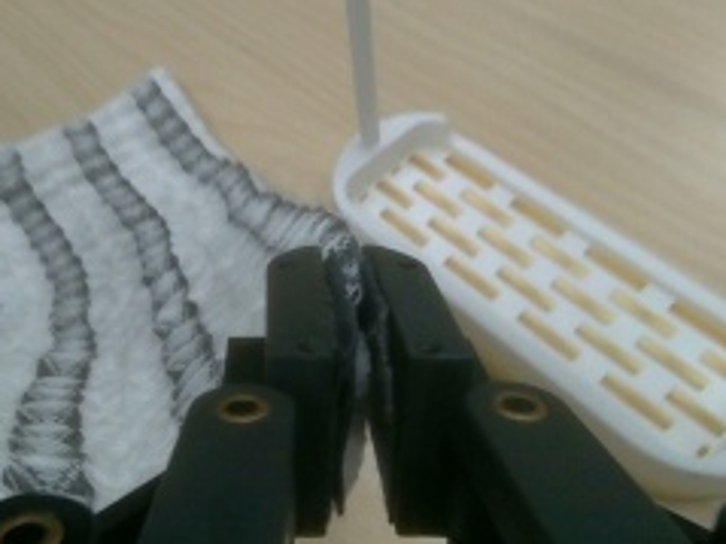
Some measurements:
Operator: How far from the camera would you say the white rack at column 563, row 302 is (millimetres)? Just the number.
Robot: 231
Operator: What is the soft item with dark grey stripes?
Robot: A piece of cloth.
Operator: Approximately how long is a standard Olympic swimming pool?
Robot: A standard Olympic swimming pool is 50 metres long.
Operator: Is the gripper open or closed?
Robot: Nearly closed, pinching some fabric.
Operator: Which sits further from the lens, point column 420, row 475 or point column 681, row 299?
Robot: point column 681, row 299
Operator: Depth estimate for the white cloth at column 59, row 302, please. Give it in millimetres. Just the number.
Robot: 241
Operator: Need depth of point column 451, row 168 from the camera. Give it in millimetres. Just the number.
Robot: 264
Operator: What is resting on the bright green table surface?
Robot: The surface is light wood-coloured, not green.
